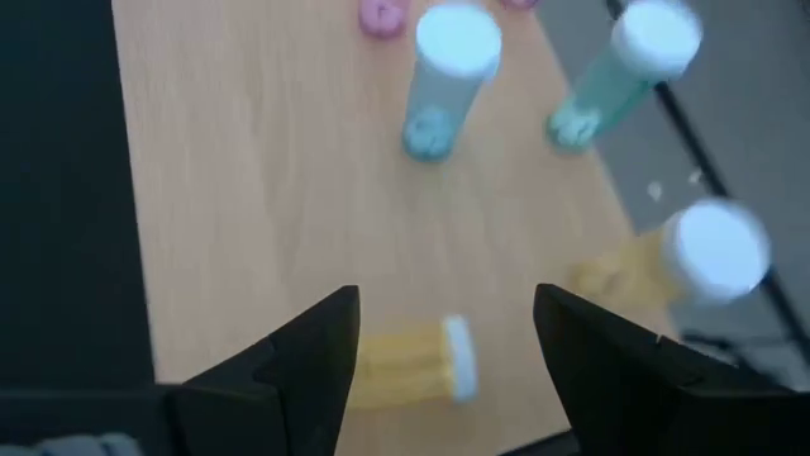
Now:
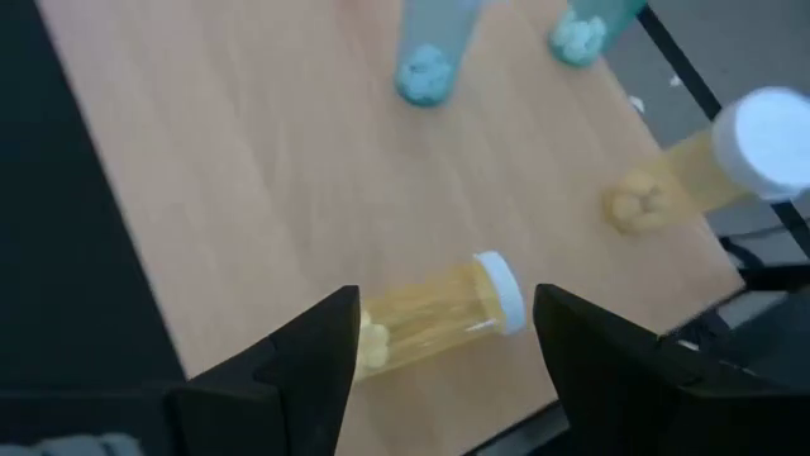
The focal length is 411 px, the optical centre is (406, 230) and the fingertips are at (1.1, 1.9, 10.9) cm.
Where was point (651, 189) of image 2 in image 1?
[618, 271]
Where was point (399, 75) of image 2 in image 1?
[405, 130]
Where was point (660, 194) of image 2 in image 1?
[625, 277]
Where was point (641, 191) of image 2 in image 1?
[609, 272]
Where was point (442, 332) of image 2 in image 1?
[404, 385]
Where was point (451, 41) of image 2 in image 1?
[455, 106]
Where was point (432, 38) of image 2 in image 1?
[438, 101]
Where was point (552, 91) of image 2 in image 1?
[543, 169]
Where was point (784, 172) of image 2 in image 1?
[721, 276]
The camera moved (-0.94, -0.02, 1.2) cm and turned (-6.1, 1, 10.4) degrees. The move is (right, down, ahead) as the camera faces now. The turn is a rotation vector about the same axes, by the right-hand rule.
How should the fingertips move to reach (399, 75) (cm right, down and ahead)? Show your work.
Same point in image 1: (405, 130)
Lens distortion: small
Without the rotation = (405, 130) rotated by (6.1, -1, -10.4) degrees = (375, 85)
Shift in x = 375 - 399 = -24 px
Pixels from centre = 375 - 406 = -31 px
Depth = (focal length * move right - pixels from centre * move ahead) / shift = (411 * (-0.94) - (-31) * 1.2) / (-24) = (-386.34 - (-37.2)) / (-24) = -349.14 / (-24) = 14.5 cm
Right of the camera = (x - centre x) * depth / focal length = (399 - 406) * 14.5 / 411 = -0.2 cm
Down from the camera = (y - centre y) * depth / focal length = (75 - 230) * 14.5 / 411 = -5.5 cm
Offset = (right, down, depth) - fingertips = (-0.2, -5.5, 14.5) - (1.1, 1.9, 10.9) = (-1.3, -7.4, 3.6) cm
Between the fingers? no
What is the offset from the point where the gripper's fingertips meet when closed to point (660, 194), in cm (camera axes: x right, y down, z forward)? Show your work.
Same point in image 1: (625, 277)
Lens distortion: small
Without the rotation = (625, 277) rotated by (6.1, -1, -10.4) degrees = (616, 194)
Shift in x = 616 - 660 = -44 px
Pixels from centre = 616 - 406 = 210 px
Depth = (focal length * move right - pixels from centre * move ahead) / shift = (411 * (-0.94) - 210 * 1.2) / (-44) = (-386.34 - 252) / (-44) = -638.34 / (-44) = 14.5 cm
Right of the camera = (x - centre x) * depth / focal length = (660 - 406) * 14.5 / 411 = 9.0 cm
Down from the camera = (y - centre y) * depth / focal length = (194 - 230) * 14.5 / 411 = -1.3 cm
Offset = (right, down, depth) - fingertips = (9.0, -1.3, 14.5) - (1.1, 1.9, 10.9) = (7.9, -3.2, 3.6) cm
Between the fingers? no
